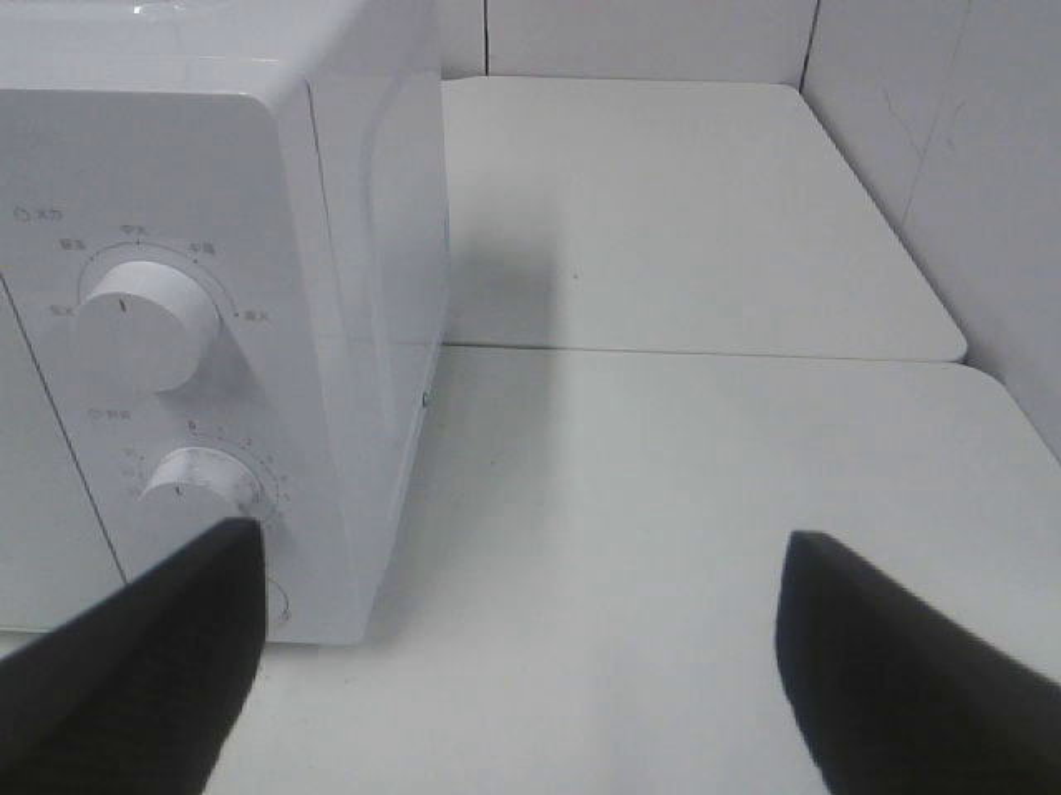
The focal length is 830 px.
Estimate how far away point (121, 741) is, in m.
0.078
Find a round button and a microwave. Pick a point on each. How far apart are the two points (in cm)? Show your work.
Round button: at (150, 323), depth ≈ 24.3 cm
Microwave: at (226, 260), depth ≈ 24.9 cm
Gap in the image plane ≈ 2.8 cm
Depth gap = 24.9 − 24.3 = 0.6 cm
Total distance = √(gap in the image plane² + depth gap²) = √(2.8² + 0.6²) = 2.9 cm
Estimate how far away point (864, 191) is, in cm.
77.4
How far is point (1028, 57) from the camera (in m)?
0.508
